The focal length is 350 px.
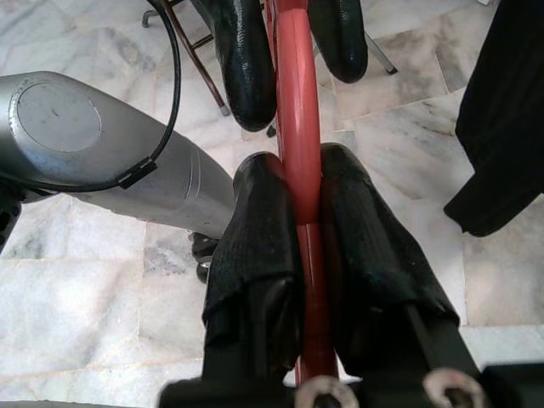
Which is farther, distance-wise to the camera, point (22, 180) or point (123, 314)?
point (123, 314)

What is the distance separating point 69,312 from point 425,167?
1.05 meters

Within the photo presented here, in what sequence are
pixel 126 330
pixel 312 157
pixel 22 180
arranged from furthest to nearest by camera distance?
pixel 126 330 > pixel 22 180 > pixel 312 157

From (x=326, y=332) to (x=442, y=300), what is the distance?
2.6 centimetres

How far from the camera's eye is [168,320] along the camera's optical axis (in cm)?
85.4

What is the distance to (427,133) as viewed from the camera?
1.02 metres

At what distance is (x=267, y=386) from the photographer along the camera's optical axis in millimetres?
70

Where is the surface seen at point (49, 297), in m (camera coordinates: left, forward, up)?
(0.621, 0.958, -0.277)

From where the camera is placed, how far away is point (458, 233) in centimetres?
84.6

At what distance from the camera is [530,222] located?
0.83 m

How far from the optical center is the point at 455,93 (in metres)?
1.08

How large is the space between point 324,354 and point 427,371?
2.0 centimetres

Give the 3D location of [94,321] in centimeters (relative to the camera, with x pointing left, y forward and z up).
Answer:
(46.3, 89.5, -32.1)

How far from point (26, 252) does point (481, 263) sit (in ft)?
4.18

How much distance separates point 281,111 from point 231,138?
1.07 m

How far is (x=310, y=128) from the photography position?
0.08 meters

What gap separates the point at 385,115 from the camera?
109.7 cm

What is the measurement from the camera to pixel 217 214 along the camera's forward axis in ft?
1.23

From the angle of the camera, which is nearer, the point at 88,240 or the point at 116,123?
the point at 116,123

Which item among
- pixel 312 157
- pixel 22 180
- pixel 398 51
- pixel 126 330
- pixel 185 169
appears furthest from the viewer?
pixel 398 51

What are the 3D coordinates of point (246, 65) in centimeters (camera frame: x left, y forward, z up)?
(0.8, 10.0, 3.9)

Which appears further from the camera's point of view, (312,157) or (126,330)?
(126,330)

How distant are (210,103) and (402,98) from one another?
64.6cm
